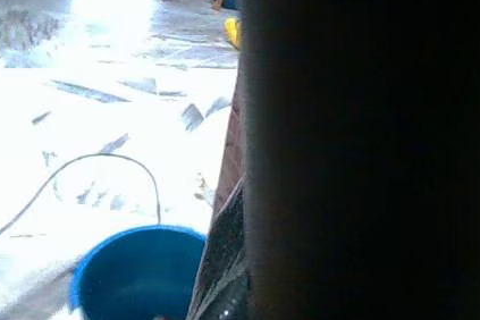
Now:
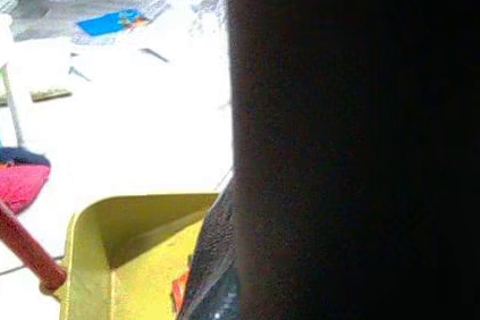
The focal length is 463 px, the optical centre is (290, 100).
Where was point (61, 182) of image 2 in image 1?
out of view
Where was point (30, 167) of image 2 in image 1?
out of view
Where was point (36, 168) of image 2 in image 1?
out of view
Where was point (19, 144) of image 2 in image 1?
out of view
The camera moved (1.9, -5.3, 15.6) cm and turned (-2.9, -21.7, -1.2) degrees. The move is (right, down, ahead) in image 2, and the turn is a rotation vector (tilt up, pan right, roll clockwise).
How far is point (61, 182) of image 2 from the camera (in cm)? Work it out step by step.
In image 1: out of view, so can't triangulate
Depth ≈ 122.1 cm
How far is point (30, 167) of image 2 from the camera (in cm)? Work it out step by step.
In image 1: out of view, so can't triangulate
Depth ≈ 119.5 cm
